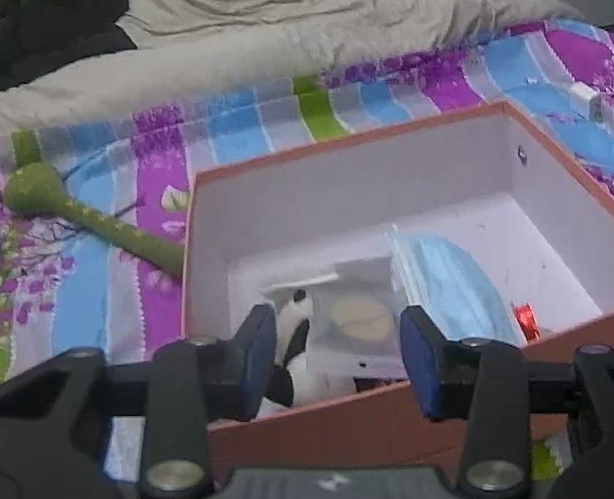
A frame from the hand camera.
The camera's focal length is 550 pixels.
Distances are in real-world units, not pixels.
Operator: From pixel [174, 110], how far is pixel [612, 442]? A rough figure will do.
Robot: Around 33 inches.
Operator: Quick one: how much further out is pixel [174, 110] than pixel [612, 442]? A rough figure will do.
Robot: Around 30 inches.
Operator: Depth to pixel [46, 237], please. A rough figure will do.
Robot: Around 28 inches.
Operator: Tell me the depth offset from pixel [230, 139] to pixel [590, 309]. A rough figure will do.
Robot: Around -14 inches.
